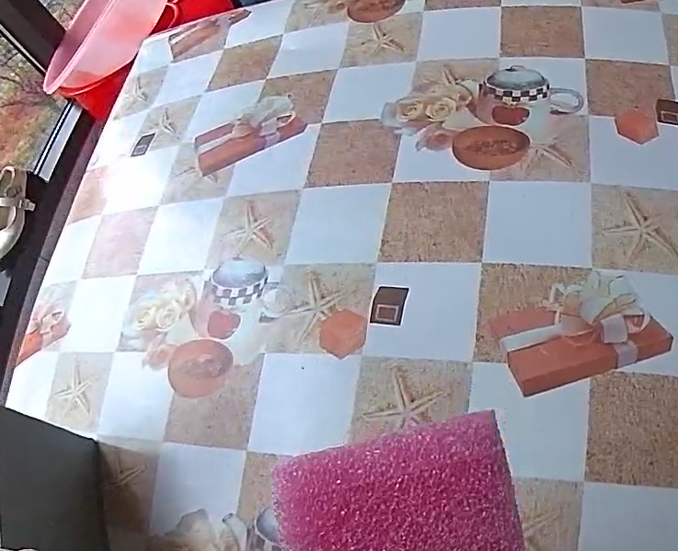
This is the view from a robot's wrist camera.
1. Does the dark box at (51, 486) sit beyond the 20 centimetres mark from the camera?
Yes.
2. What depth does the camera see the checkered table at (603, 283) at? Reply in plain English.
Depth: 30.3 centimetres.
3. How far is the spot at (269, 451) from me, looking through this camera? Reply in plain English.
Close to 32.3 centimetres.
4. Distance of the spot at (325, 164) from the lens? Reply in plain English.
Roughly 41.4 centimetres.
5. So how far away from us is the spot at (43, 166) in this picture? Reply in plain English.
About 129.8 centimetres from the camera.
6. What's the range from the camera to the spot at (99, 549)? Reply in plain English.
Around 32.1 centimetres.
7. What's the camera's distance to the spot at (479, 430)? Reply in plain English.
It's 9.8 centimetres away.
